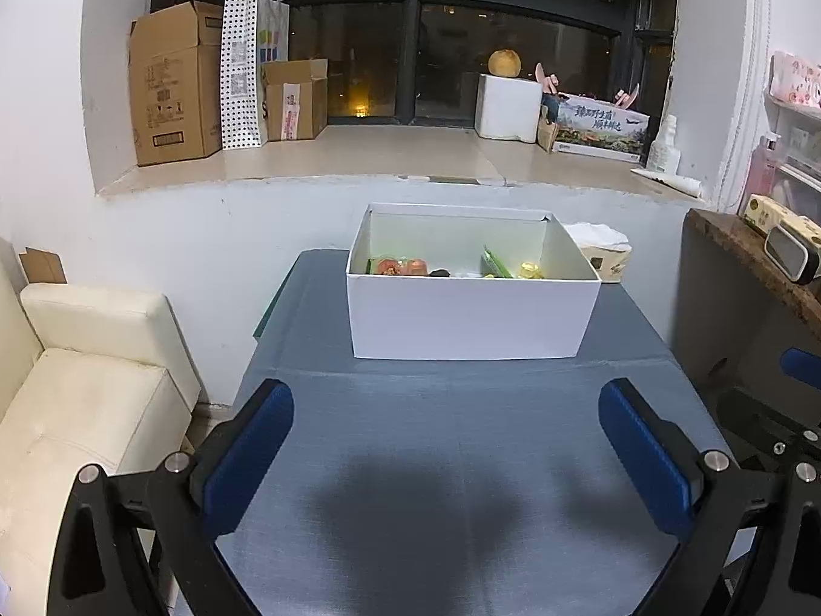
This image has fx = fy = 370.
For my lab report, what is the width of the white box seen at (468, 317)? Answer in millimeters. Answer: 279
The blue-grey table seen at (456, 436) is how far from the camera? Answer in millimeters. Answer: 354
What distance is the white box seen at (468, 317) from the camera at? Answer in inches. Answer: 16.1
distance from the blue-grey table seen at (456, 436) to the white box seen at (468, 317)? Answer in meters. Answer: 0.130
